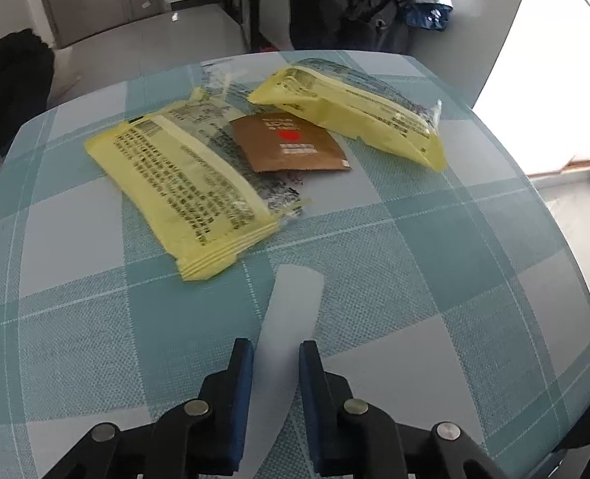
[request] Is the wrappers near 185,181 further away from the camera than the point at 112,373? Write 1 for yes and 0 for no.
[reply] 1
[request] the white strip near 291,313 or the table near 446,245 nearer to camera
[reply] white strip
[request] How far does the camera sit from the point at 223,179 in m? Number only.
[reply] 0.138
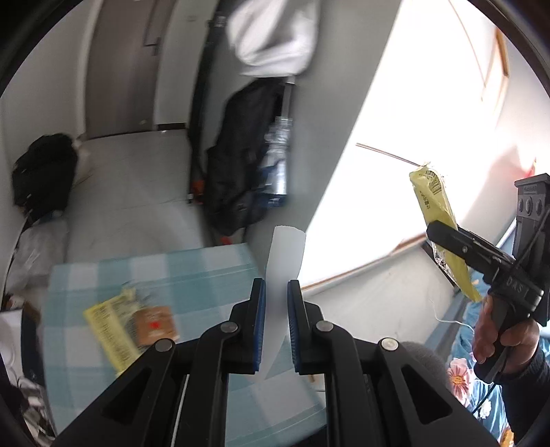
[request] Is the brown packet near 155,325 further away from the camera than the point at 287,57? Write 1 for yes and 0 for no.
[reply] 0
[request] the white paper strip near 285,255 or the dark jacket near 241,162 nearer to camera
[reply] white paper strip
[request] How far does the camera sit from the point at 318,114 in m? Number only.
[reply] 0.376
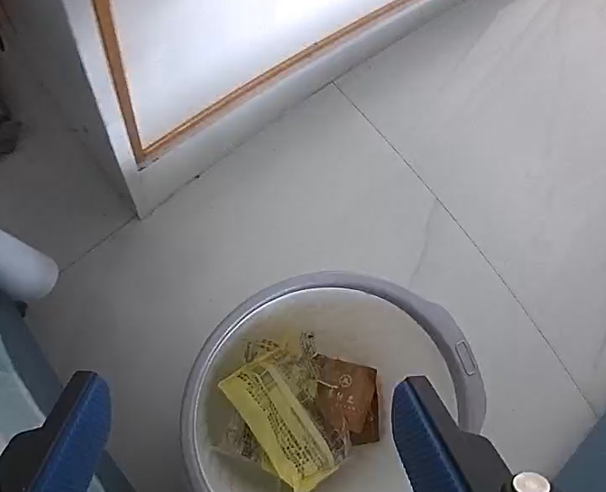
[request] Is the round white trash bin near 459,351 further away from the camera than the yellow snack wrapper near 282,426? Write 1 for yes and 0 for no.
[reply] 0
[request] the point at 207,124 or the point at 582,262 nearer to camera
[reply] point at 207,124
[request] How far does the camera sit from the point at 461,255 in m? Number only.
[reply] 0.607
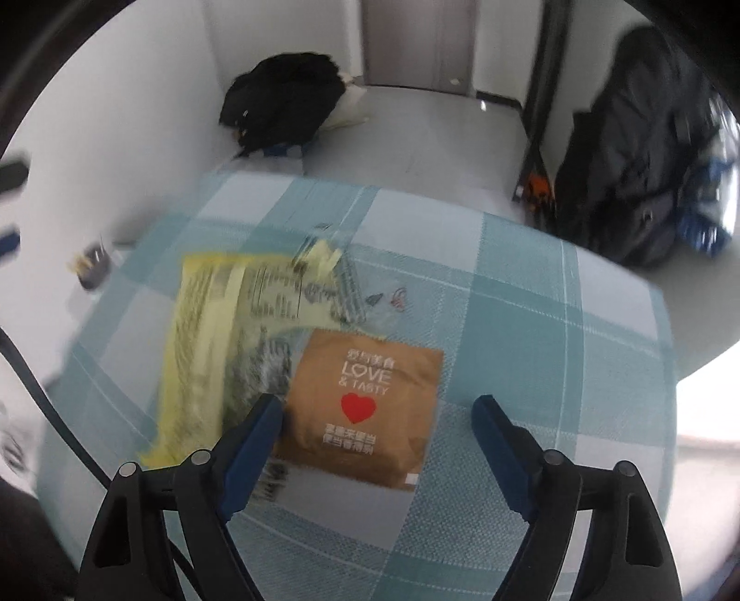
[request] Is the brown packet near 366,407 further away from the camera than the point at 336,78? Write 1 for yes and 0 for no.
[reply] 0
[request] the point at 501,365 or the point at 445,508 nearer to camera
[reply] point at 445,508
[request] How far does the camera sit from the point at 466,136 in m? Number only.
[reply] 1.068
